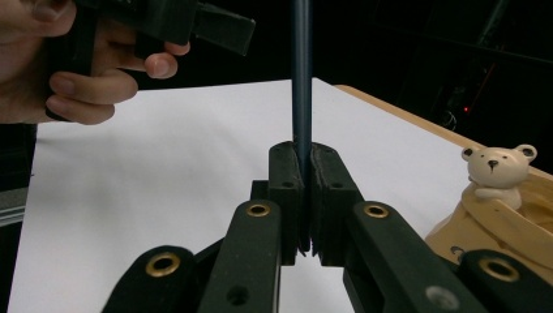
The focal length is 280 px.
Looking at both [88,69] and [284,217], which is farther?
[88,69]

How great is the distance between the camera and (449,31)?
1.30 meters

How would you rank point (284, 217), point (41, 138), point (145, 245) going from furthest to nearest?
point (41, 138), point (145, 245), point (284, 217)

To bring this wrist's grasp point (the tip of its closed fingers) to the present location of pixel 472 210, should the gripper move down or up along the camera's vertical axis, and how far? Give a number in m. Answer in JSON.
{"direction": "down", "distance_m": 0.027}

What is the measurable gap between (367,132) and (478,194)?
255 millimetres

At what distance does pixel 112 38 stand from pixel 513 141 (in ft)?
5.61

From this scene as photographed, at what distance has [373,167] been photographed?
1.089 feet

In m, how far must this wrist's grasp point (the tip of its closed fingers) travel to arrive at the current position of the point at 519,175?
0.13

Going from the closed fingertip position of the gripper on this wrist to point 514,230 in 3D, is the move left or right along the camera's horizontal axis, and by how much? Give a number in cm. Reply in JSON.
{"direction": "right", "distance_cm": 12.1}

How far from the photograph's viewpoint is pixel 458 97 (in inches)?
65.89

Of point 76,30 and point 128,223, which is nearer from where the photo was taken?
point 76,30

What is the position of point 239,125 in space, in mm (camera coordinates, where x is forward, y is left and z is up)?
(390, 50, 42)

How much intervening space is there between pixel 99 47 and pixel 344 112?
0.36 metres

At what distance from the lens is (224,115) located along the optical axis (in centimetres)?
41.5

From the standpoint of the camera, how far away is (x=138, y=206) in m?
0.24

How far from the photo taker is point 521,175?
0.510 feet

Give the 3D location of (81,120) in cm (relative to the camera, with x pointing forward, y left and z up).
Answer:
(20.7, 14.3, 2.6)

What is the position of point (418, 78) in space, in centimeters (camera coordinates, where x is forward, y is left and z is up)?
(131.5, -66.1, 36.1)

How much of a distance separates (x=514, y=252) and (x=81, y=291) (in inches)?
10.01

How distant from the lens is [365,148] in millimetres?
373

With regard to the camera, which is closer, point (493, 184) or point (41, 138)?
point (493, 184)

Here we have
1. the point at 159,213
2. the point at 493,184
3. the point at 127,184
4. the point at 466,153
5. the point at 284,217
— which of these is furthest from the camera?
the point at 127,184

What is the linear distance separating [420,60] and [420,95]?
191mm

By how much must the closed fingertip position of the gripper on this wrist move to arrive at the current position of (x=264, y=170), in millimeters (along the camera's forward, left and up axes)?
(192, 22, -8)

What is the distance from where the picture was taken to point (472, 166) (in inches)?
6.69

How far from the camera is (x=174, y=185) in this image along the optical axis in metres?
0.27

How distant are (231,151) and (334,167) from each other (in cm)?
25.2
